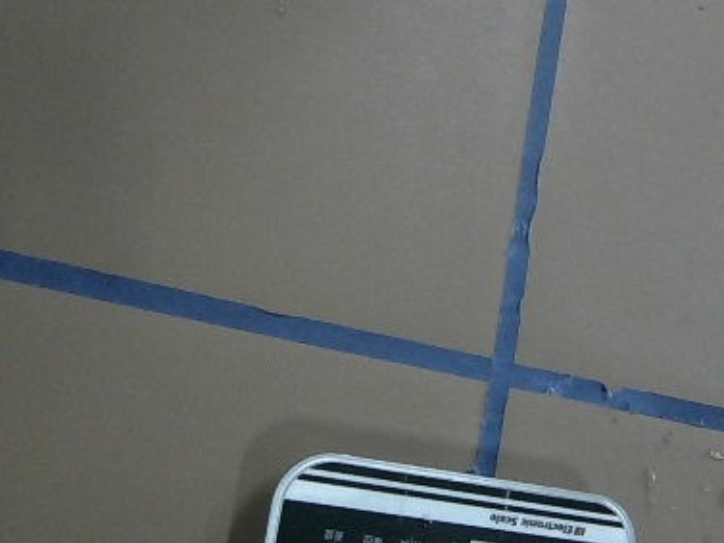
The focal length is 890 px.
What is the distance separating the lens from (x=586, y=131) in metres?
0.39

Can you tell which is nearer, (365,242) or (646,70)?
(365,242)

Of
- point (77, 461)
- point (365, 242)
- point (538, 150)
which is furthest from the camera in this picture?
point (538, 150)

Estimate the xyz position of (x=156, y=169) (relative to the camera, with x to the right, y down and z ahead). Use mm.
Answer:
(-76, -37, 337)

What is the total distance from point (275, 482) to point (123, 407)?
0.202ft

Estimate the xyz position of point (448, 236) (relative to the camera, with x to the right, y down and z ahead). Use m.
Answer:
(0.036, -0.014, 0.366)

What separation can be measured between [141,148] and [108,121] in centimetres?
1.5

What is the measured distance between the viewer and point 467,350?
1.189ft

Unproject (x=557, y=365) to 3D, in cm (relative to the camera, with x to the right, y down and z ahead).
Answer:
(8.3, 4.0, 37.3)

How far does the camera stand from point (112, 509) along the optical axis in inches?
12.53

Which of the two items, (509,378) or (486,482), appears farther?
(509,378)

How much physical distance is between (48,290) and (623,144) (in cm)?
24.6

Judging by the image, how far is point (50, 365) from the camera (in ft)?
1.05

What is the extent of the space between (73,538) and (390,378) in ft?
0.42

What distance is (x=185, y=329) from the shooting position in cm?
33.3

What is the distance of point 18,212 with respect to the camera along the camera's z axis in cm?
32.2

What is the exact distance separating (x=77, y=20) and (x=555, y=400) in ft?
0.78

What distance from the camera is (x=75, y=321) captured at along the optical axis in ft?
1.06

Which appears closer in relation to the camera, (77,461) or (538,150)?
(77,461)

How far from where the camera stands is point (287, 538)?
31.2cm

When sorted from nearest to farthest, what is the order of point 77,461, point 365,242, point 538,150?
point 77,461
point 365,242
point 538,150

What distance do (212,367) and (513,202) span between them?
0.467 feet

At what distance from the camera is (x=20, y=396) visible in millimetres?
315
